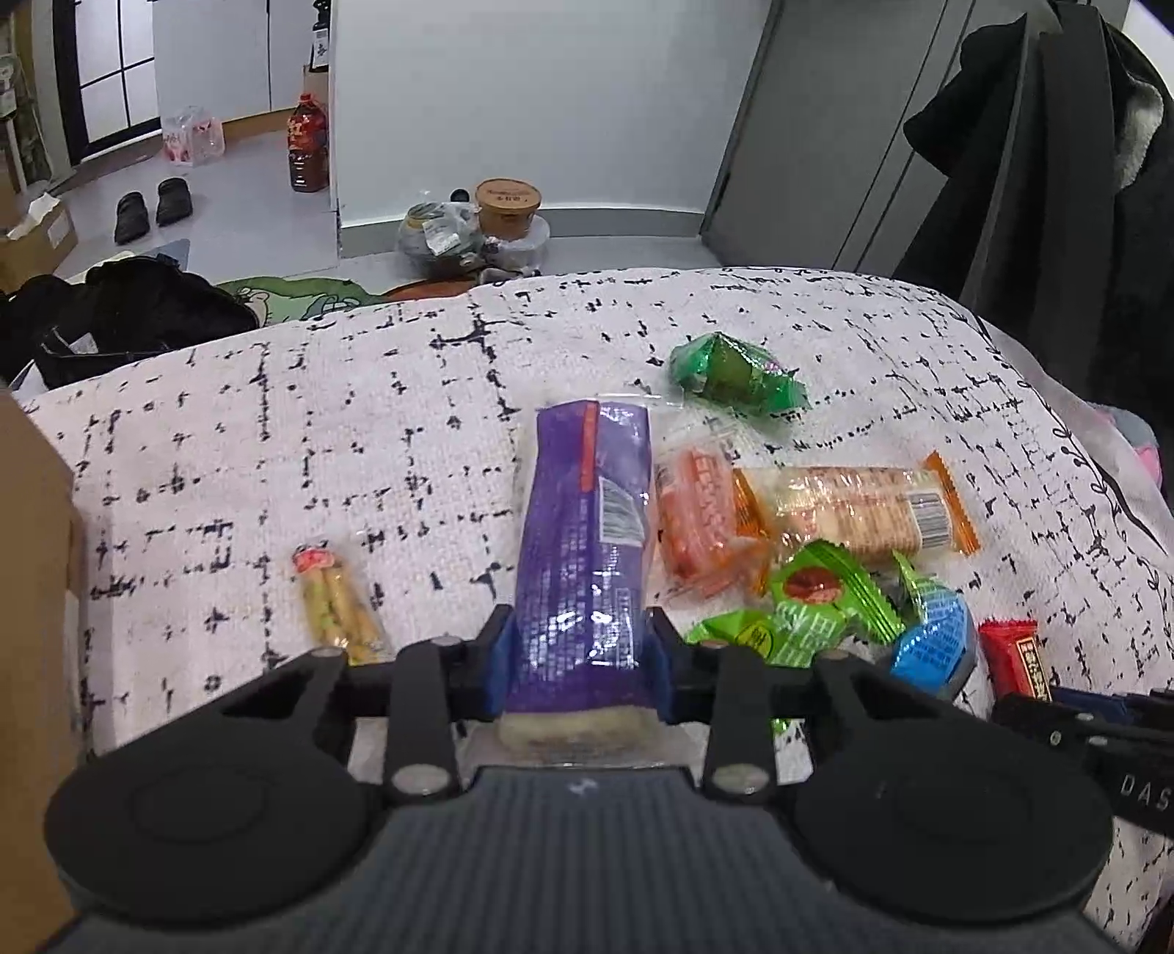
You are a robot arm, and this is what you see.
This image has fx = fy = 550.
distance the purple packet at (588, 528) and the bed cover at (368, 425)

About 108 mm.

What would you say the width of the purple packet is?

About 36 mm.

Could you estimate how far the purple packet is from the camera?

About 154 mm.

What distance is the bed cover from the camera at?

About 206 mm.

